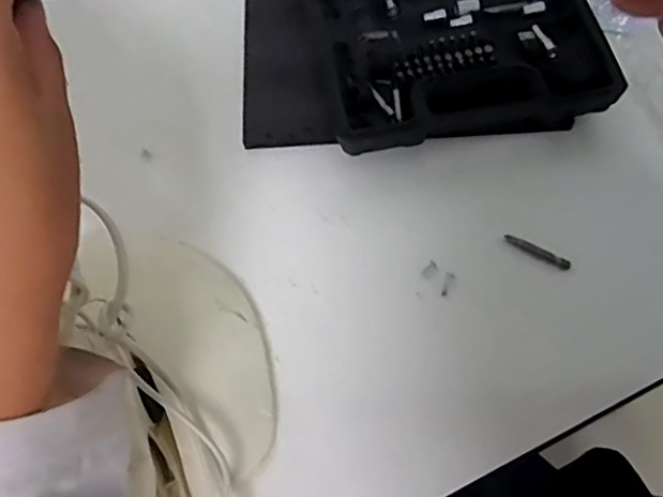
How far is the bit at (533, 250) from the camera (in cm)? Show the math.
Opposite edges: (503, 236), (570, 268)
Physical span: about 5.1 cm
Span in pixels = sqrt((570 - 503)^2 + (268 - 236)^2) = 74 px
Focal length: about 600 px
Distance = focal length * physical span / span in pixels = 600 * 5.1 / 74 = 41.4 cm
